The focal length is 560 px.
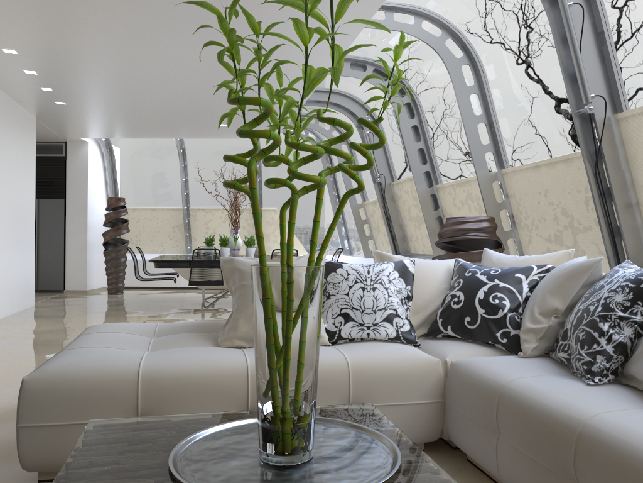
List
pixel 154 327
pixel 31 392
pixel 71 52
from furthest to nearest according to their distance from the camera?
pixel 71 52 > pixel 154 327 > pixel 31 392

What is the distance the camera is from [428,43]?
17.7 feet

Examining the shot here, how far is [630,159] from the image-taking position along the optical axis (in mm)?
3918

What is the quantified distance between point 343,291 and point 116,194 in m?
9.99

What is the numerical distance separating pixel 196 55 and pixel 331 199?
6093mm

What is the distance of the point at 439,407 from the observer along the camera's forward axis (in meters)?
2.62

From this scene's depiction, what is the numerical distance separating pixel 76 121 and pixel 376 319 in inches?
301

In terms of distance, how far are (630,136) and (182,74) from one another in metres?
4.62

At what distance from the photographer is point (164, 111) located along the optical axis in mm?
8159

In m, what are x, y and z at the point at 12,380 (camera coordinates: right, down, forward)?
(-2.22, 0.99, 3.99)

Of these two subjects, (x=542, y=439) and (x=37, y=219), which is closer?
(x=542, y=439)

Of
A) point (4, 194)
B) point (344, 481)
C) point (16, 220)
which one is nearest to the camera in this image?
point (344, 481)

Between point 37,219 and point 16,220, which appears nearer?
point 16,220

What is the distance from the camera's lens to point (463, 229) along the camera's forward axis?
15.0 feet

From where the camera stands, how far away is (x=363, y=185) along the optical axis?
1.43 metres

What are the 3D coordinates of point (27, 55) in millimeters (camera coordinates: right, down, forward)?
(-3028, -1910, 5732)

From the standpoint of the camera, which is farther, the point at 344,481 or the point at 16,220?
the point at 16,220

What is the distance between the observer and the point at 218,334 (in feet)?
10.3

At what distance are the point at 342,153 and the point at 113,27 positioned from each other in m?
4.27

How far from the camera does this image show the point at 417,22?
17.6ft

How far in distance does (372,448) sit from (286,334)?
441 millimetres

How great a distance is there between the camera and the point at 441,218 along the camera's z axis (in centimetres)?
715

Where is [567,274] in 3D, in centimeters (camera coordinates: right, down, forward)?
(111, 15, 251)
